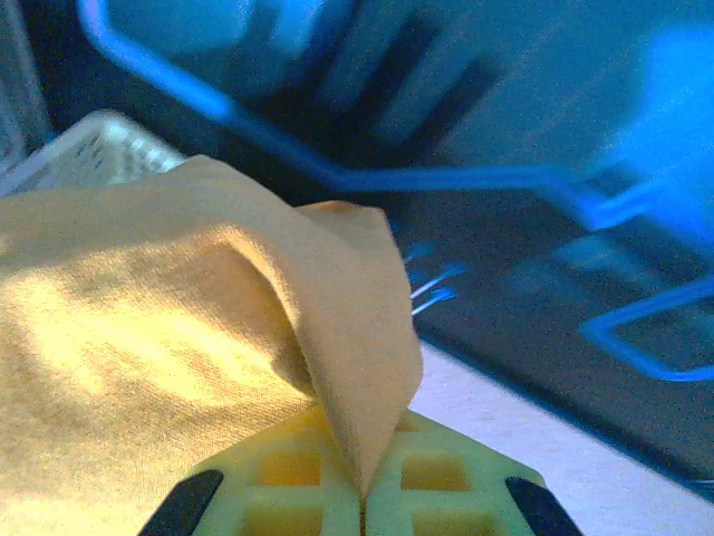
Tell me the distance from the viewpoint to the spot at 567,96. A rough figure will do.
Approximately 9 in.
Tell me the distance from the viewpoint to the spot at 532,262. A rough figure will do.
Approximately 14 in.
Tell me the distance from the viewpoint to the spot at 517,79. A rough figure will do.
Approximately 9 in.
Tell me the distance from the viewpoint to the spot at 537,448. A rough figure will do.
Approximately 20 in.
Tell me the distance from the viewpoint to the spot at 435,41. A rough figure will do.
Approximately 9 in.
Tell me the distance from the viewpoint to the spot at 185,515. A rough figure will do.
Approximately 2 in.
